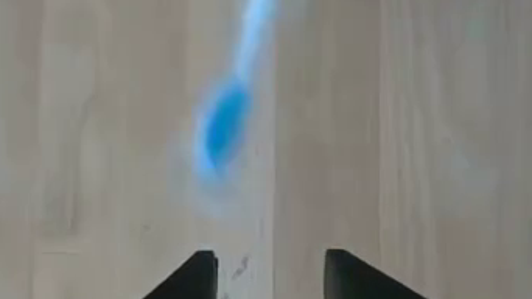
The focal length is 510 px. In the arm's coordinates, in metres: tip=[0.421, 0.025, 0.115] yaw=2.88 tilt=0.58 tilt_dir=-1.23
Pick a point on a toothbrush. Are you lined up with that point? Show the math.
Toothbrush: pixel (224, 114)
Spot straight below the gripper: (340, 252)
Error right in the picture ≈ -0.053 m
Error up in the picture ≈ 0.067 m
Picture right, in the arm's axes = (cos(yaw), sin(yaw)) = (cos(2.88), sin(2.88)) = (-0.966, 0.259)
Picture up, in the arm's axes = (-sin(yaw), cos(yaw)) = (-0.259, -0.966)
Move = error right × picture right + error up × picture up = -0.053 × (-0.966, 0.259) + 0.067 × (-0.259, -0.966) = (0.034, -0.078) m
Goal = tip + move = (0.421, 0.025) + (0.034, -0.078) = (0.455, -0.053) m
Length of the move = √(0.034² + (-0.078)²) = 0.085 m
Lined up (within 0.02 m)? 0.085 ≥ 0.02, so no
